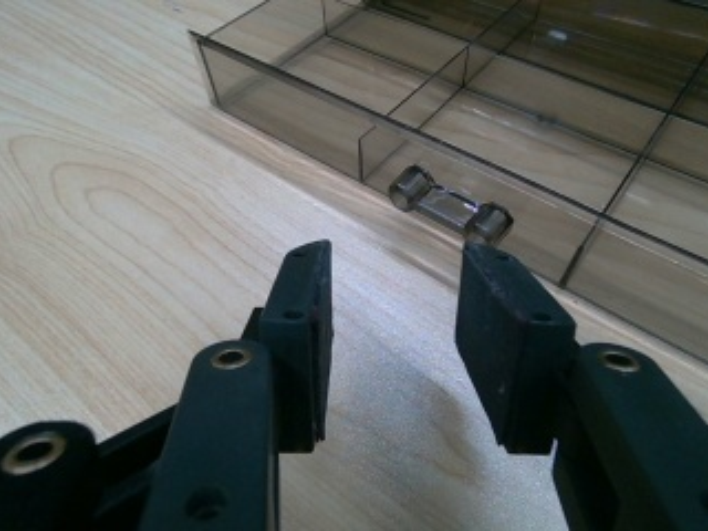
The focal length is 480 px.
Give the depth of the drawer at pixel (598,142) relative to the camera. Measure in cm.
Around 17.2 cm.
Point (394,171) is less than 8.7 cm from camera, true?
No.
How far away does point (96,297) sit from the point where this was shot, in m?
Around 0.139 m.
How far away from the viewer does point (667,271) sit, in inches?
Around 4.3 in.
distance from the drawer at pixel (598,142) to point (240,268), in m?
Around 0.133 m.
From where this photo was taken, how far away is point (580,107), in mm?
Around 185 mm.
